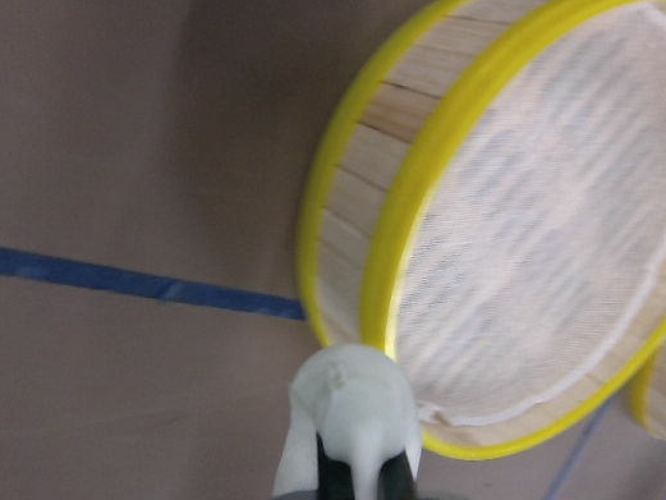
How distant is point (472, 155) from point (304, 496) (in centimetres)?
16.7

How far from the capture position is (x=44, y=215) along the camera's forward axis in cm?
20.3

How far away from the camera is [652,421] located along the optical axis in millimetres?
497

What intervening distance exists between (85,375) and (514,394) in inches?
8.64

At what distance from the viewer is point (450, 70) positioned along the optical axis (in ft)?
0.68

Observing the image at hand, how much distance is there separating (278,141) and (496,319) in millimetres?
147

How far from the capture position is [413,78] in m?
0.22

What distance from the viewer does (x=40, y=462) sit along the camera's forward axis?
0.780 feet

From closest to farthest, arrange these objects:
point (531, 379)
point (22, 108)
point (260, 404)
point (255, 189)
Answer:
point (22, 108) → point (255, 189) → point (260, 404) → point (531, 379)

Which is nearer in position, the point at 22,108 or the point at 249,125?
the point at 22,108

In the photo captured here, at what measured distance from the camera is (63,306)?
8.59 inches

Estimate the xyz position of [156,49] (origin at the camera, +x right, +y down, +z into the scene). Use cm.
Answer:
(-6.0, -6.9, 20.1)

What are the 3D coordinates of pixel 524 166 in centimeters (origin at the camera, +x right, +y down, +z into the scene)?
(8.7, -3.8, 27.2)

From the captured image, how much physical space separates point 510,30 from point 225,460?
0.23 metres

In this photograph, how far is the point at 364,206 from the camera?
218mm

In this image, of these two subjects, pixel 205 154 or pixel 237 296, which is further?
pixel 237 296

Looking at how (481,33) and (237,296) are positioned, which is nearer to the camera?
(481,33)

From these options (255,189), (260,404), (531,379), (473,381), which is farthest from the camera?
(531,379)

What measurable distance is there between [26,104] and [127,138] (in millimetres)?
34

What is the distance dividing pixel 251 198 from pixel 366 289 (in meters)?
0.06

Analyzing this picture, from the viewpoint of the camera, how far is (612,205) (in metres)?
0.32

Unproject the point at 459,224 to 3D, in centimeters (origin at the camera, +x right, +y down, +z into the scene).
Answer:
(5.6, -1.1, 26.4)

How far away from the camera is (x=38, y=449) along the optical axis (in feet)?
0.77
